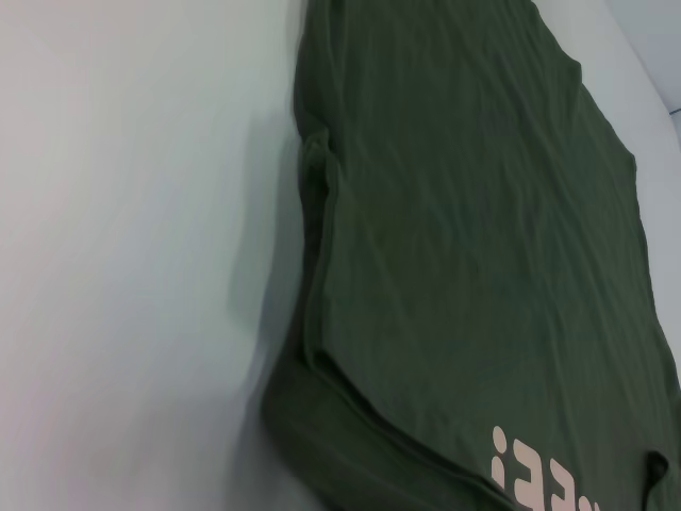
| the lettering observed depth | 0.351 m. |
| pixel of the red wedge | No red wedge in view. |
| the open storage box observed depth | Not in view. |
